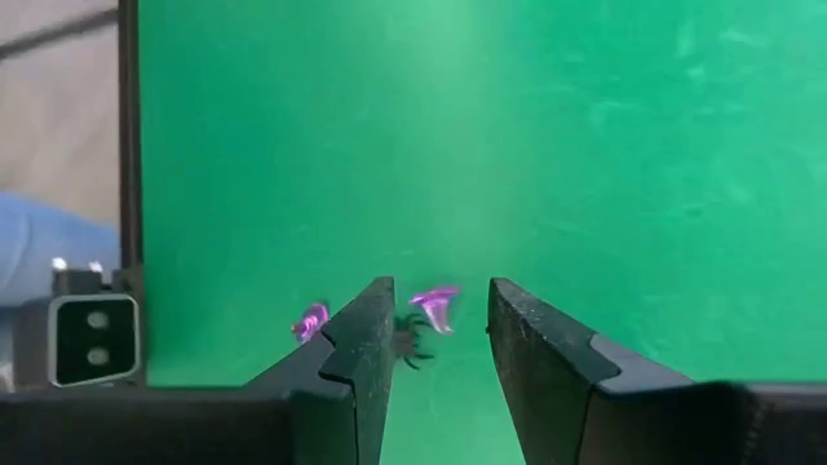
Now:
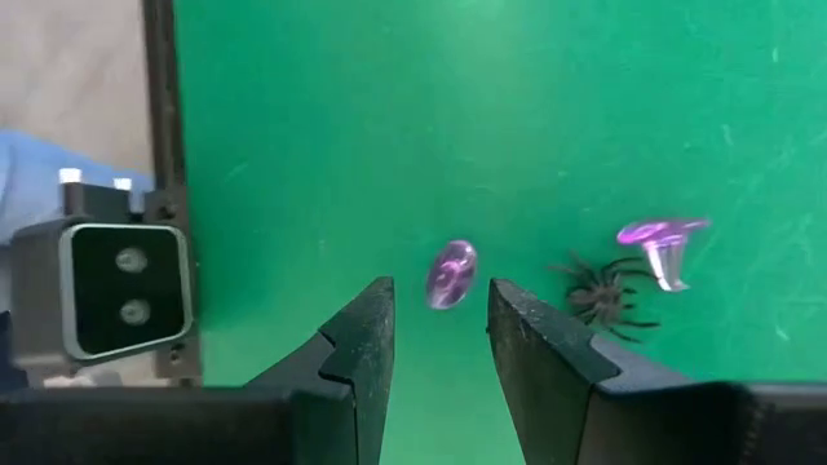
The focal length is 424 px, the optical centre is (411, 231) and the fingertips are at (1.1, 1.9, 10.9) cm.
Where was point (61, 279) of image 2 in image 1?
[48, 333]
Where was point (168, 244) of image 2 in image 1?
[126, 308]
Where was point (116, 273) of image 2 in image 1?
[86, 329]
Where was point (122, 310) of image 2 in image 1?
[88, 355]
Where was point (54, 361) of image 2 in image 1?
[38, 388]
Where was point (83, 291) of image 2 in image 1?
[63, 341]
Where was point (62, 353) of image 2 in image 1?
[45, 383]
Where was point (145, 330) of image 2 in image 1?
[105, 368]
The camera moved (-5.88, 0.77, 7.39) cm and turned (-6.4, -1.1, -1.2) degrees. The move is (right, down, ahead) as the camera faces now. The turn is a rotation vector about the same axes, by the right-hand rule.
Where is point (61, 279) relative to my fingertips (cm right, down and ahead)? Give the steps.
In image 1: (48, 333)
Lens distortion: small
With the camera's turn undone = (48, 333) rotated by (6.4, 1.1, 1.2) degrees = (67, 276)
Shift in x = 67 − 61 = 6 px, too small to triangulate
Estimated depth ≈ 12.0 cm
Right of the camera ≈ -10.1 cm
Down from the camera ≈ 1.4 cm
From the fingertips = (right, down, depth) − fingertips = (-10.1, 1.4, 12.0) − (1.1, 1.9, 10.9) = (-11.2, -0.5, 1.1) cm
Would closing now pinch that exact spot? no
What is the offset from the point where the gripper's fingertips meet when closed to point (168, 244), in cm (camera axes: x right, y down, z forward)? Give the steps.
In image 1: (126, 308)
Lens distortion: small, but the parallax is too slight for a reliable depth
Estimated depth ≈ 15.1 cm
Right of the camera ≈ -8.8 cm
Down from the camera ≈ 0.5 cm
From the fingertips = (right, down, depth) − fingertips = (-8.8, 0.5, 15.1) − (1.1, 1.9, 10.9) = (-9.9, -1.4, 4.2) cm
Would closing now pinch that exact spot? no
